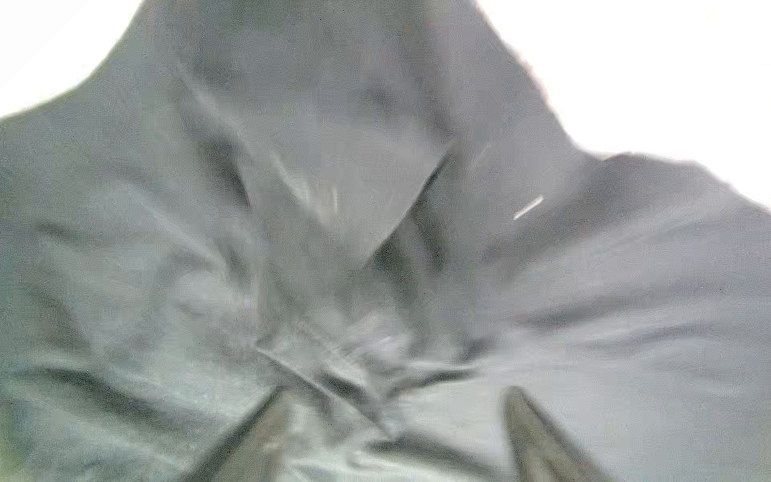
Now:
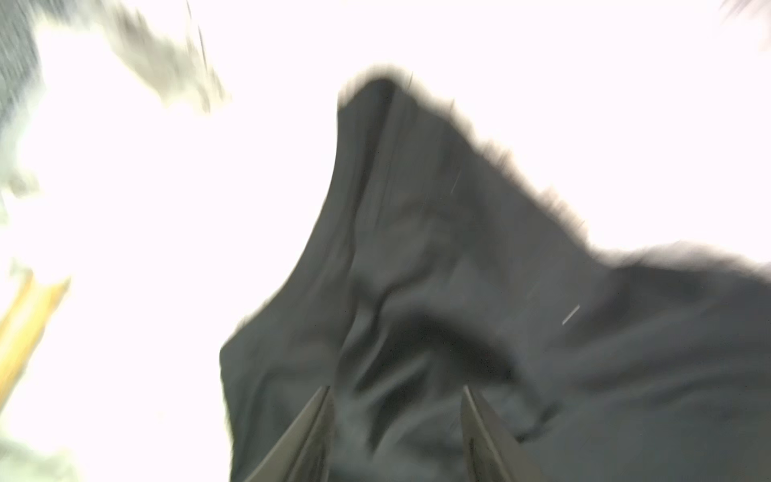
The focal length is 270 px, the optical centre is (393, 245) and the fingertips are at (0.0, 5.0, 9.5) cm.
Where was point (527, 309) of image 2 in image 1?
[472, 189]
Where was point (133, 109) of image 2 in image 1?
out of view
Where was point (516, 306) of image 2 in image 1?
[456, 182]
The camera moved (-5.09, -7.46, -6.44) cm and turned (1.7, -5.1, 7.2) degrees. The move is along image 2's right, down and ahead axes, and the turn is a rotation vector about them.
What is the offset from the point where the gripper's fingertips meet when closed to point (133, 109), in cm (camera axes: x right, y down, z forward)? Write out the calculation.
In image 1: out of view, so can't triangulate
Depth by eye: about 18.2 cm
Right of the camera: about -17.6 cm
Down from the camera: about -8.6 cm
From the fingertips = (right, down, depth) - fingertips = (-17.6, -8.6, 18.2) - (0.0, 5.0, 9.5) = (-17.6, -13.6, 8.7) cm
Between the fingers? no
